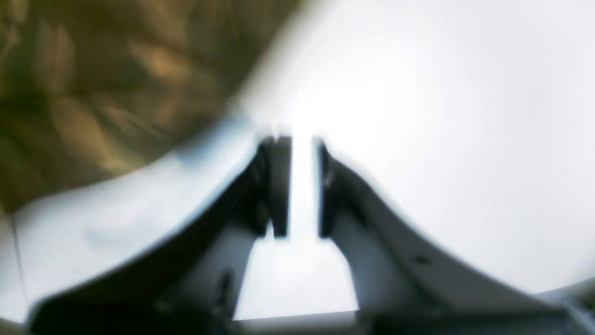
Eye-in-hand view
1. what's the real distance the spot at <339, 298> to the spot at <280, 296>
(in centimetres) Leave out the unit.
5.5
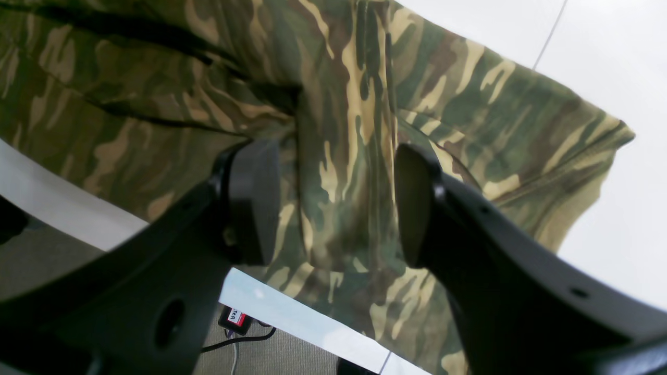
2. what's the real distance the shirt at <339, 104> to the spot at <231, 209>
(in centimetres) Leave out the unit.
8.9
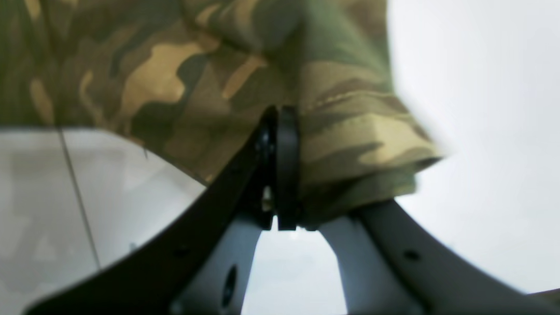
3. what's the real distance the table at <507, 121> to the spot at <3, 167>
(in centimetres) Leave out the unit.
26.0
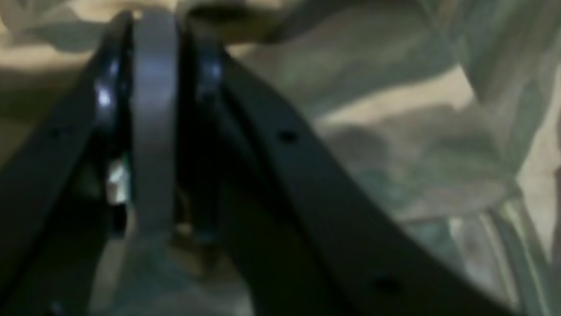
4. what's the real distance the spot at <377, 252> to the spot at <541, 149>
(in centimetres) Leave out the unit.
10.7
